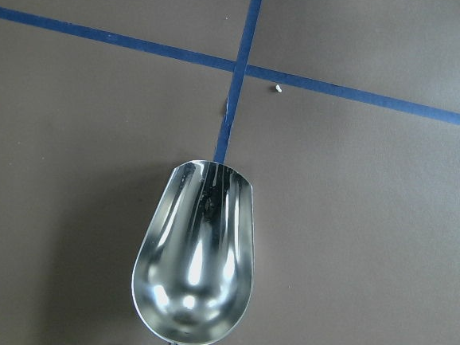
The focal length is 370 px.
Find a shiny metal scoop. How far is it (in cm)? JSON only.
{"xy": [192, 281], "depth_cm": 31.5}
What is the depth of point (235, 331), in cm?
33.7
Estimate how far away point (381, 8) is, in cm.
34.4
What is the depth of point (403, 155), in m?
0.34
